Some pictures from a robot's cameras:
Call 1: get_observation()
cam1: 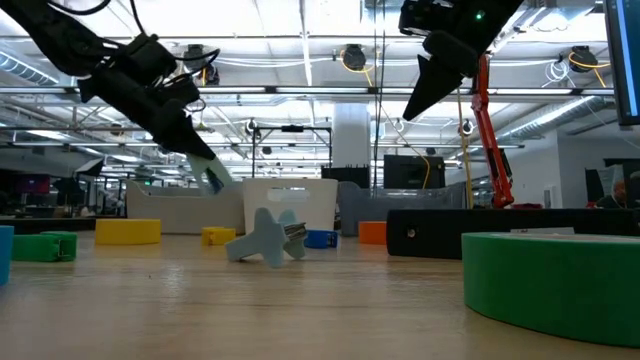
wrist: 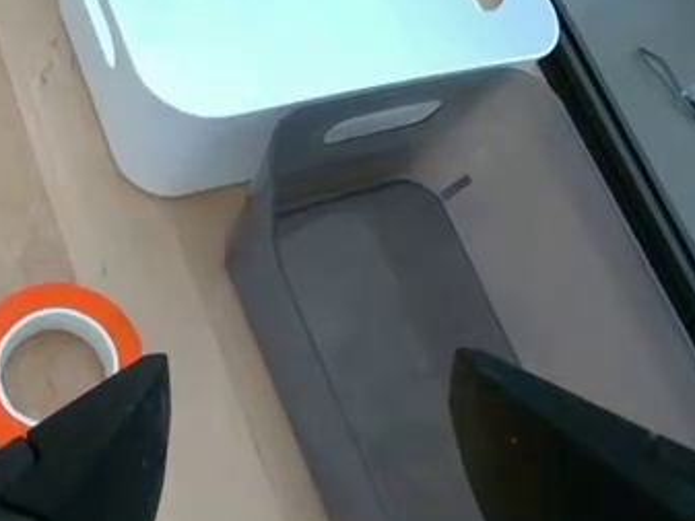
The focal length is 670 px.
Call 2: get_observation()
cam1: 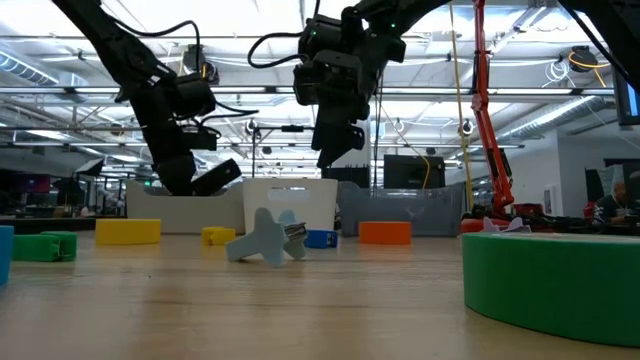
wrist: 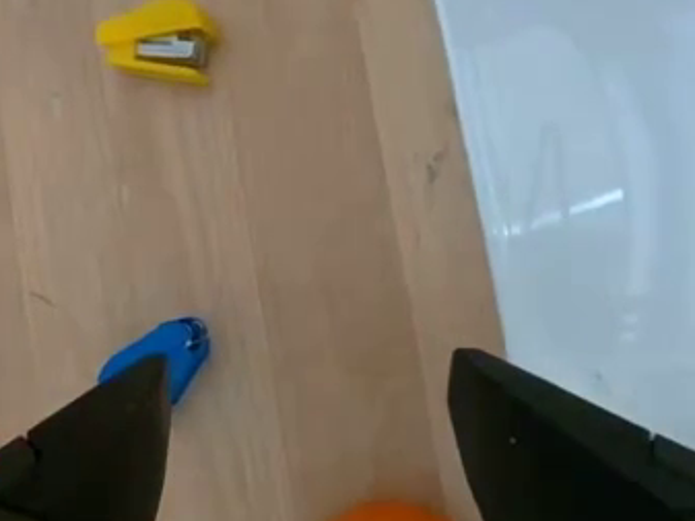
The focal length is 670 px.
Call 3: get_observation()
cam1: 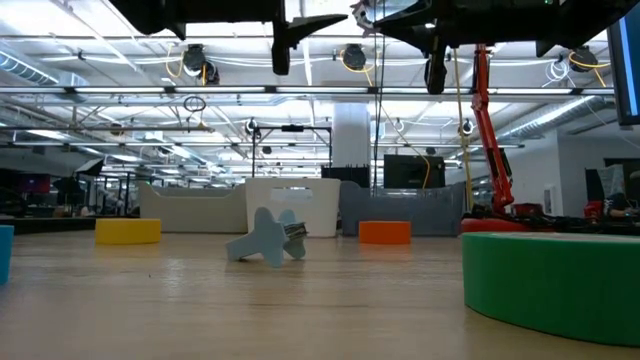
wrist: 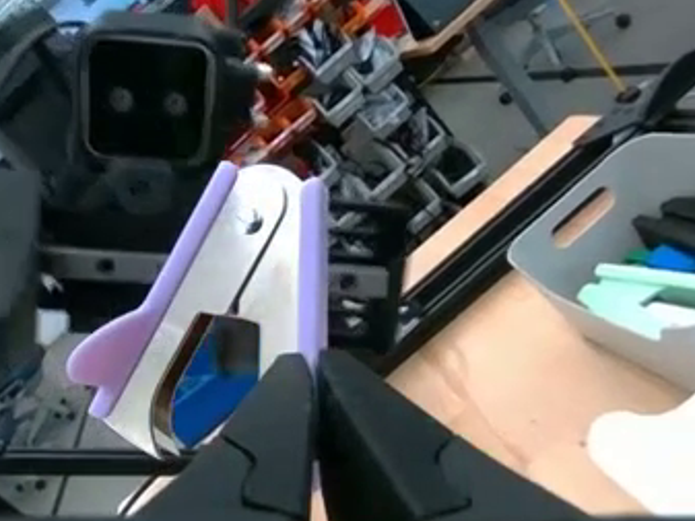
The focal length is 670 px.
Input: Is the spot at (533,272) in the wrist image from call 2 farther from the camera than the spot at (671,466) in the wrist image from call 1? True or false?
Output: true
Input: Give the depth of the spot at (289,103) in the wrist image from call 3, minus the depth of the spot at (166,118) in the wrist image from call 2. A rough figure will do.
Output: 1989 millimeters
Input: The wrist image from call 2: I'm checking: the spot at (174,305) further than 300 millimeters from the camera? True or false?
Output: false
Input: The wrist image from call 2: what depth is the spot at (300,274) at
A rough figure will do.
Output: 217 millimeters
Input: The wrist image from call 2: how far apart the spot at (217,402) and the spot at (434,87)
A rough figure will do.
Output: 123 millimeters
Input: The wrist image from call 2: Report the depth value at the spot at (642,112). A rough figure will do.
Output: 197 millimeters
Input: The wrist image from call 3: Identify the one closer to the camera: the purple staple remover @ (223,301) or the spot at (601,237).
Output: the purple staple remover @ (223,301)
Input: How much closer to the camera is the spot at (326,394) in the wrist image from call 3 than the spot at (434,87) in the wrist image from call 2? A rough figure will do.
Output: 121 millimeters
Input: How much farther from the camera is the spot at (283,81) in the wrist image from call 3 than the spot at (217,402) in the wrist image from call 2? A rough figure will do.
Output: 1949 millimeters
